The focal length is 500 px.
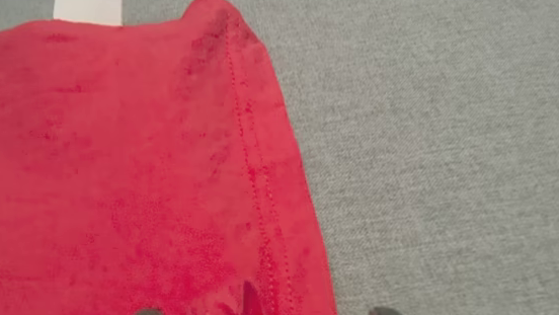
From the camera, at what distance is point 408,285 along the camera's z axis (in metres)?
0.132

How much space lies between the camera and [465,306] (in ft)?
0.417

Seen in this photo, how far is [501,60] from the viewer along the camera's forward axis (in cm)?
20.0

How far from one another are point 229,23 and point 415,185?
102 millimetres

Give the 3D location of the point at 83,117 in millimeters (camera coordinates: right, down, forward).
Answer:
(-69, -14, 181)

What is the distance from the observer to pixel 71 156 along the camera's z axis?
171 mm

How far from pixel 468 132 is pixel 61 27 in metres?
0.158

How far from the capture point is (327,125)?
179mm

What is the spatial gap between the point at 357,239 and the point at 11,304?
0.331ft

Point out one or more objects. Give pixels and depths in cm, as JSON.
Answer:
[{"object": "stitched hem", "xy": [271, 206], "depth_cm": 15.0}]

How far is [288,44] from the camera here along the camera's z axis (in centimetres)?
21.5

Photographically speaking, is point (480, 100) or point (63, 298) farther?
point (480, 100)

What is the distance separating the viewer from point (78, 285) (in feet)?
0.447

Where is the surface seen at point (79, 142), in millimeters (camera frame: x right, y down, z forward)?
(-69, -5, 175)

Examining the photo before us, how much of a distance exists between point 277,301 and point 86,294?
54 mm

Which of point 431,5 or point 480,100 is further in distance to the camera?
point 431,5

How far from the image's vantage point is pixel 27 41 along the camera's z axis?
208 mm

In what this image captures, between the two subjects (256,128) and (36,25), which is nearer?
(256,128)
